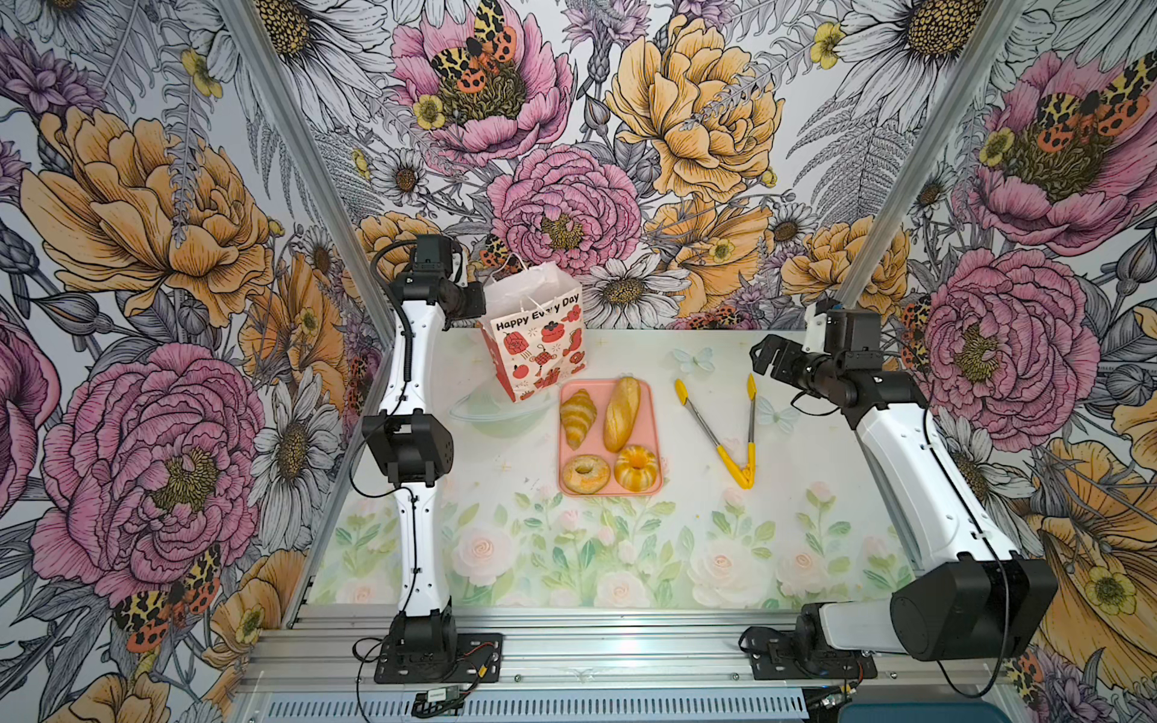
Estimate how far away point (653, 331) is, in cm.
127.3
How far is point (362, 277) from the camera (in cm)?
110.2
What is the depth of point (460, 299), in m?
0.826
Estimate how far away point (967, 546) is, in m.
0.421
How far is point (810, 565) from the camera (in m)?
0.858
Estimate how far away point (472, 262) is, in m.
1.105
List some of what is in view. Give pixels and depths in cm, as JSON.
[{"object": "yellow steel tongs", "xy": [746, 476], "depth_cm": 94.5}, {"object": "glazed donut", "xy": [582, 474], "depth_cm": 93.3}, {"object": "bundt cake bread", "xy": [636, 467], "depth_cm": 94.4}, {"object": "long bread roll", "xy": [624, 400], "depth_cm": 104.3}]
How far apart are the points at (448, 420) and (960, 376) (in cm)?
103.6
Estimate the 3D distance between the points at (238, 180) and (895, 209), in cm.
123.8
